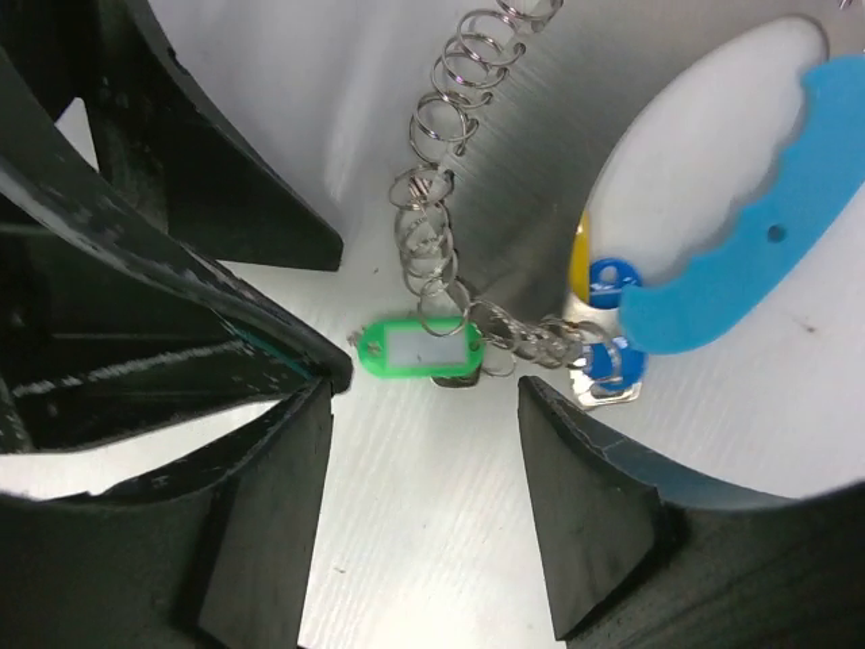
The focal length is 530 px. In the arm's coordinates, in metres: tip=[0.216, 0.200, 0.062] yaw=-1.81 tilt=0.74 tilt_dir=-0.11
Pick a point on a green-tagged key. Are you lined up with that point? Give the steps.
Green-tagged key: pixel (395, 348)
Where the gripper would land if lowered straight down: (442, 349)
Error right in the image ≈ -0.017 m
Error up in the image ≈ 0.000 m
Image right, in the arm's axes = (cos(yaw), sin(yaw)) = (cos(-1.81), sin(-1.81)) = (-0.237, -0.972)
Image up, in the arm's axes = (-sin(yaw), cos(yaw)) = (0.972, -0.237)
Move = error right · image right + error up · image up = -0.017 · (-0.237, -0.972) + 0.000 · (0.972, -0.237) = (0.004, 0.017) m
New position = tip + move = (0.216, 0.200) + (0.004, 0.017) = (0.220, 0.217) m
Distance to move = √(0.004² + 0.017²) = 0.017 m
Lined up (within 0.02 m)? 0.017 < 0.02, so yes
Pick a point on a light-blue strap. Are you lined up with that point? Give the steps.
Light-blue strap: pixel (677, 317)
Where the gripper would land if lowered straight down: (442, 349)
Error right in the image ≈ 0.083 m
Error up in the image ≈ 0.014 m
Image right, in the arm's axes = (cos(yaw), sin(yaw)) = (cos(-1.81), sin(-1.81)) = (-0.237, -0.972)
Image up, in the arm's axes = (-sin(yaw), cos(yaw)) = (0.972, -0.237)
Move = error right · image right + error up · image up = 0.083 · (-0.237, -0.972) + 0.014 · (0.972, -0.237) = (-0.006, -0.084) m
New position = tip + move = (0.216, 0.200) + (-0.006, -0.084) = (0.210, 0.116) m
Distance to move = √((-0.006)² + (-0.084)²) = 0.084 m
Lined up (within 0.02 m)? 0.084 ≥ 0.02, so no
